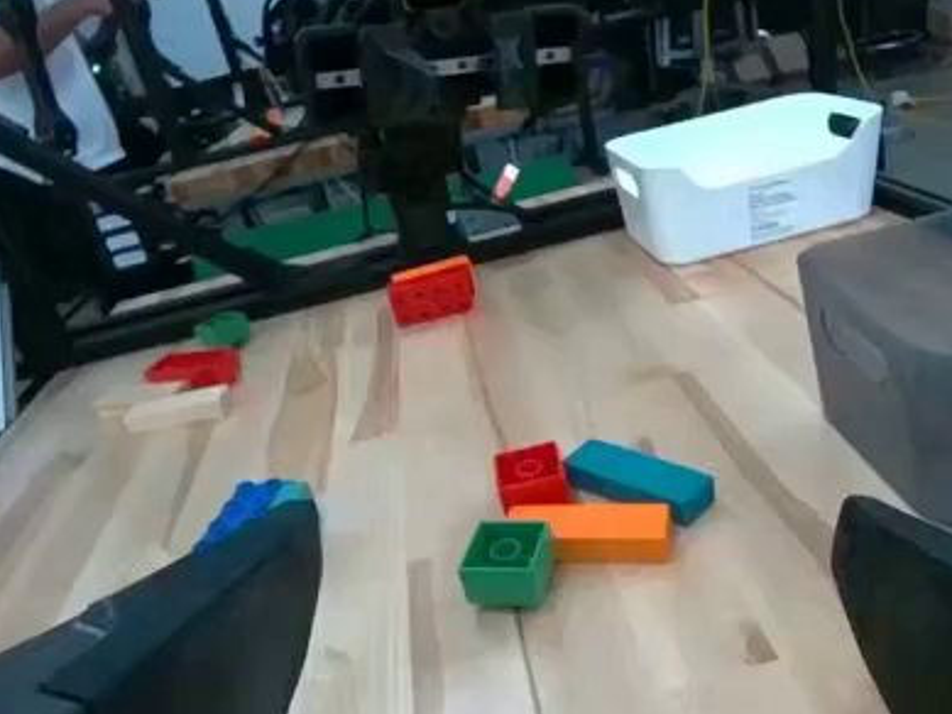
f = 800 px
The gripper is lined up with the small green cube at pixel (510, 558) once it moves 0.016 meters left and 0.117 meters down.
In the gripper's forward direction, the gap from the tips to the blue block at pixel (613, 470) measures 0.248 meters.
The fingertips would draw even with the red cube at pixel (532, 475) after a forward move of 0.245 meters.
The blue block at pixel (613, 470) is positioned to the gripper's right.
In the photo, the orange bar at pixel (603, 531) is found to the right of the gripper.
